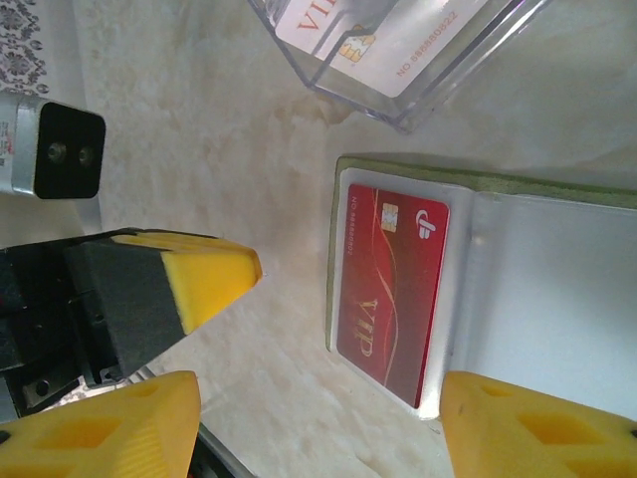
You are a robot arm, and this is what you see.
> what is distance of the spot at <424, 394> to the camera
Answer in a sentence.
I'd say 156 millimetres.
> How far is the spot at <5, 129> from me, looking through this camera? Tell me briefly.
158 millimetres, roughly.
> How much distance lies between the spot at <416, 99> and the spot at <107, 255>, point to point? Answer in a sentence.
I'd say 136 millimetres.
